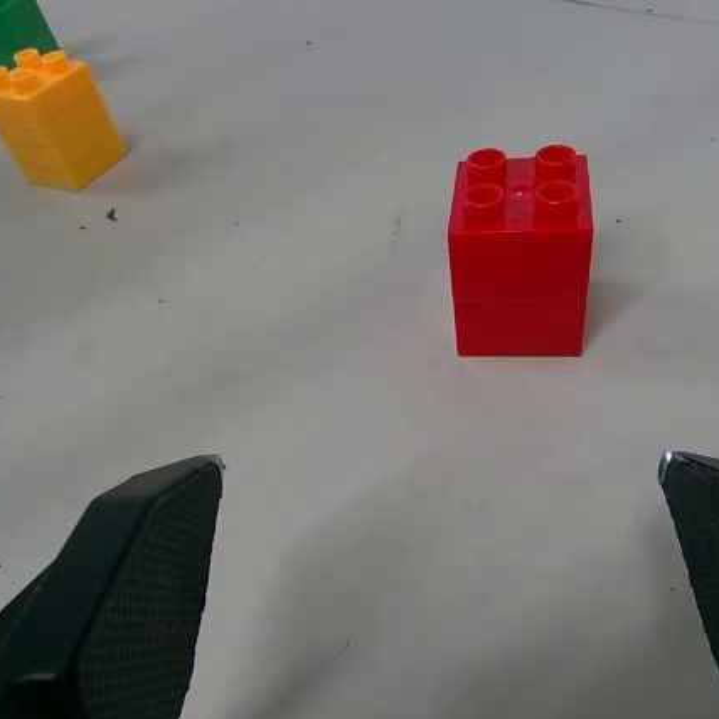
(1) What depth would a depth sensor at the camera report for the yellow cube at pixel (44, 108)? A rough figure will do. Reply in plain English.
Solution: The distance from the camera to the yellow cube at pixel (44, 108) comes out to 23 cm.
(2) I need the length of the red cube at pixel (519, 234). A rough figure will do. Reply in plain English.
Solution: The length of the red cube at pixel (519, 234) is about 4 cm.
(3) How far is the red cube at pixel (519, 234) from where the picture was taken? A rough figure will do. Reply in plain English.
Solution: From where the picture was taken, the red cube at pixel (519, 234) is about 14 cm away.
